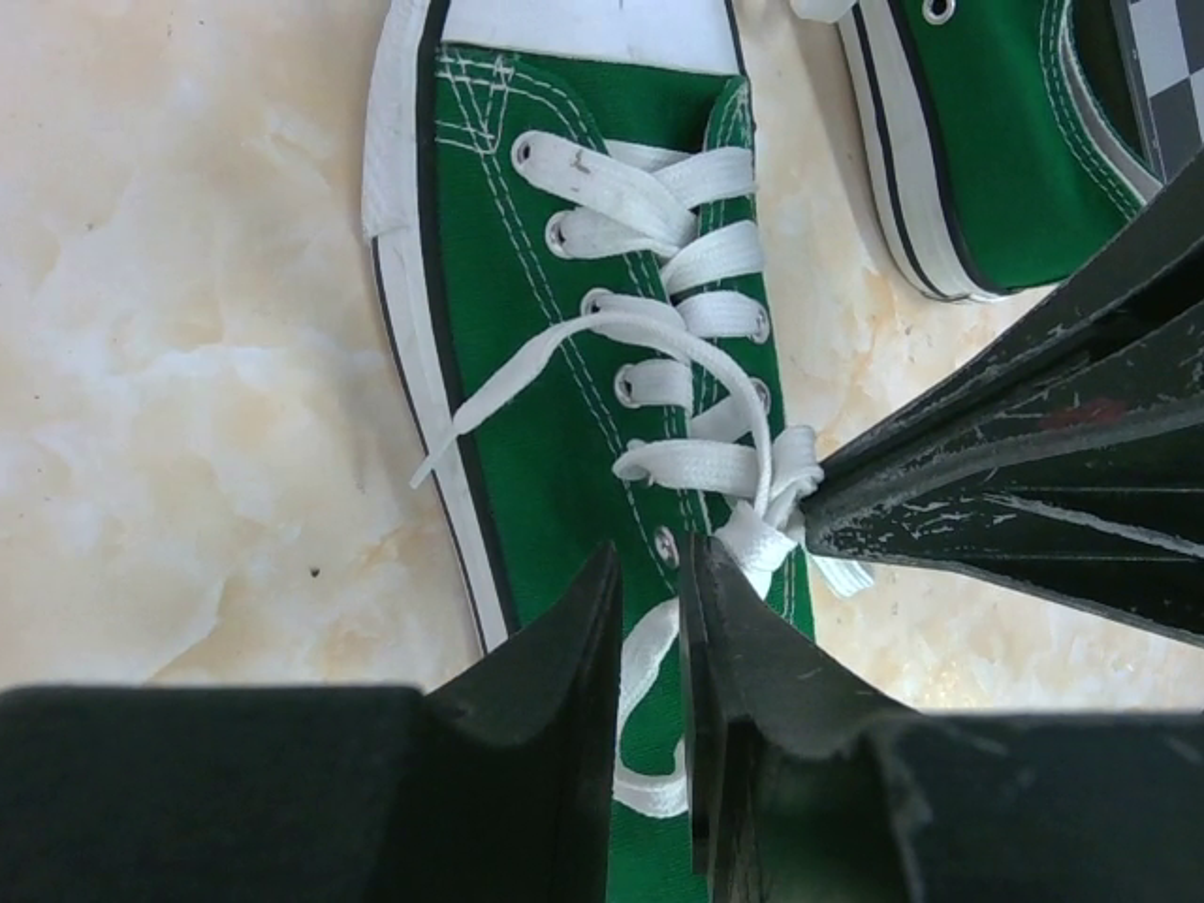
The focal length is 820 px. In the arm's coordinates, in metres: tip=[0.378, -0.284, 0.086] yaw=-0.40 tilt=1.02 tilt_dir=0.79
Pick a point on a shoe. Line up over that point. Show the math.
Shoe: pixel (555, 207)
Going straight down, the gripper lands at: (522, 537)
Error right in the picture ≈ -0.010 m (measured parallel to the ground, though from here the point appears right of the landing spot)
Error up in the picture ≈ 0.071 m
Picture right, in the arm's axes = (cos(yaw), sin(yaw)) = (cos(-0.40), sin(-0.40)) = (0.921, -0.389)
Picture up, in the arm's axes = (-sin(yaw), cos(yaw)) = (0.389, 0.921)
Move = error right × picture right + error up × picture up = -0.010 × (0.921, -0.389) + 0.071 × (0.389, 0.921) = (0.018, 0.069) m
Goal = tip + move = (0.378, -0.284) + (0.018, 0.069) = (0.396, -0.215) m
Length of the move = √(0.018² + 0.069²) = 0.071 m
Lined up before moving (within 0.02 m)? 0.071 ≥ 0.02, so no
